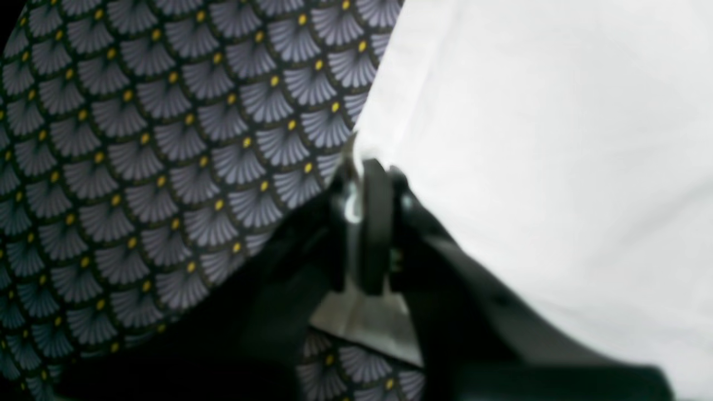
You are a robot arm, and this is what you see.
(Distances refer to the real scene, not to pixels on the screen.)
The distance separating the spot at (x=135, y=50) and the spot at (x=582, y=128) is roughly 11 in.
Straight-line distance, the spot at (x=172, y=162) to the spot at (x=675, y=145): 12 in.
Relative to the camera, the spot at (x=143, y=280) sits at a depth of 7 in.
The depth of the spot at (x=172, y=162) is 7 in.
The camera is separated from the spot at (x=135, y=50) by 7 in.
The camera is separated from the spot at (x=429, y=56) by 7 in.
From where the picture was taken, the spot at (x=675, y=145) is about 7 in away.
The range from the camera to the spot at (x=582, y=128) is 7 in.
